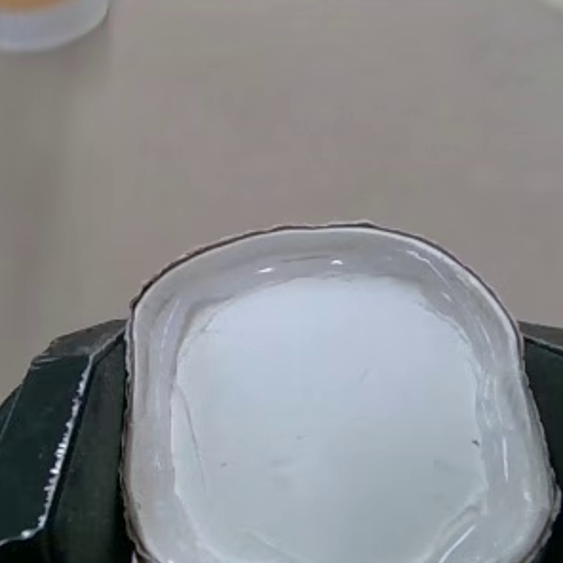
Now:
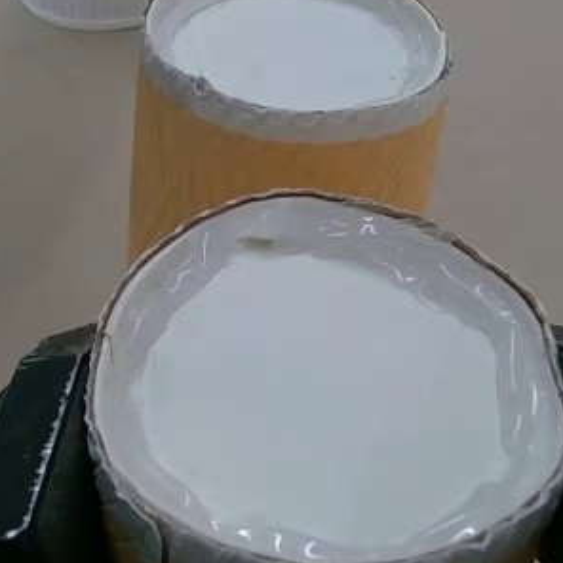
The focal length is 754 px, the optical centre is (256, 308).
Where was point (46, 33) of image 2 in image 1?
[6, 60]
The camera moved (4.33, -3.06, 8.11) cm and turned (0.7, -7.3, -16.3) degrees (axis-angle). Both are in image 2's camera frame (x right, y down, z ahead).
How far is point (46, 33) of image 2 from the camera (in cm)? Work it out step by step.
In image 1: (6, 60)
Lens distortion: small
With the camera's turn undone = (6, 60) rotated by (-0.7, 7.3, 16.3) degrees = (183, 32)
Disparity in x = 183 - 46 = 137 px
Pixels from centre = 183 - 256 = -73 px
Depth = (focal length × move right - pixels from centre × move ahead) / disparity = (754 × 4.33 - (-73) × 8.11) / 137 = (3264.82 - (-592.03)) / 137 = 3856.85 / 137 = 28.2 cm
